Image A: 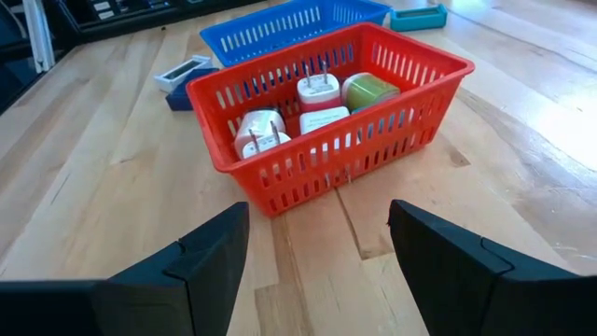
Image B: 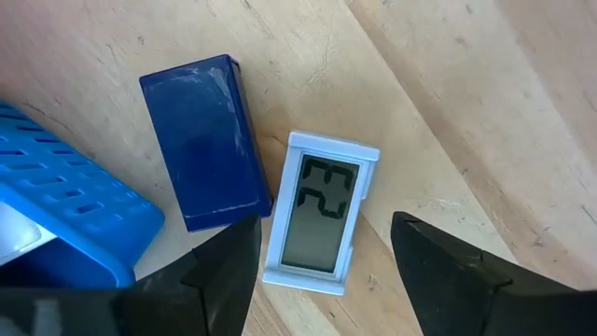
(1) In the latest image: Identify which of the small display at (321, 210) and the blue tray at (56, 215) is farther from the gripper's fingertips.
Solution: the blue tray
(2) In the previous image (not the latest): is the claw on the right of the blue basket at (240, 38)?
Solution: yes
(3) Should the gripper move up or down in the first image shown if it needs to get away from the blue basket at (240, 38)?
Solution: down
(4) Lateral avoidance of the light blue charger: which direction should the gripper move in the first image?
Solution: left
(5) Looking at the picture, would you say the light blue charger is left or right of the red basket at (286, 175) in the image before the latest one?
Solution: right
